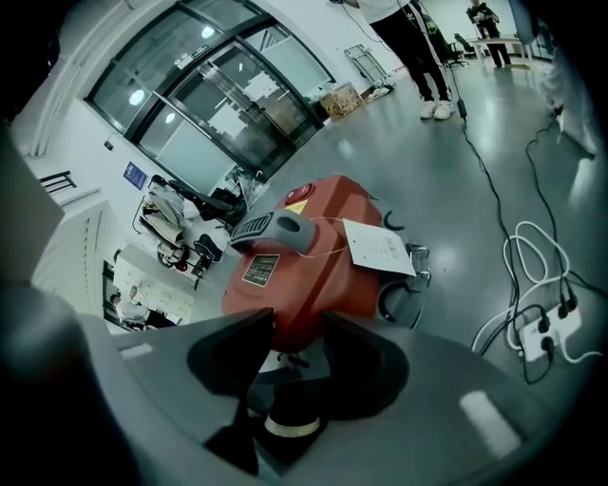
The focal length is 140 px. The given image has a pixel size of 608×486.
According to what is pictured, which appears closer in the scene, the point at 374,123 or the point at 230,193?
the point at 374,123

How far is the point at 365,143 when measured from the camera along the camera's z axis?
3.423 feet

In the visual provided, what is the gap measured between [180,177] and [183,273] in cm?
178.3

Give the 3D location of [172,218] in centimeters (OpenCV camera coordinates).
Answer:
(-179.9, -27.6, 160.4)

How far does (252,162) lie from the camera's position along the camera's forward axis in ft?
7.654

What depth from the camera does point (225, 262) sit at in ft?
5.659

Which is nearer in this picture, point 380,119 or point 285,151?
point 380,119

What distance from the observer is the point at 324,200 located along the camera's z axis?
175 millimetres

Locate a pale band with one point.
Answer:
(291, 431)

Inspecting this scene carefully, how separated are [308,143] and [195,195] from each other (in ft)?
6.748

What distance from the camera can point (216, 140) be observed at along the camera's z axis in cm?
191.2

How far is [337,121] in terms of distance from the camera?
2.057m

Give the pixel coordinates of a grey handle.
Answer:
(270, 228)

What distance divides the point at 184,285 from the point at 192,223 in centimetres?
128.0

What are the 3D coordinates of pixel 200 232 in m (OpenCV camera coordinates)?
(-1.534, -0.098, 1.945)

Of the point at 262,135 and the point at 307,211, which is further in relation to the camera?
the point at 262,135

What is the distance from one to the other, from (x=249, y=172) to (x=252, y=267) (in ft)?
8.769

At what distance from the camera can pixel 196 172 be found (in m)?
2.061

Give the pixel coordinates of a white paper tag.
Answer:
[377, 248]

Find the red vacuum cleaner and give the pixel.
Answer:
[305, 276]

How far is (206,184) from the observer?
222.9cm
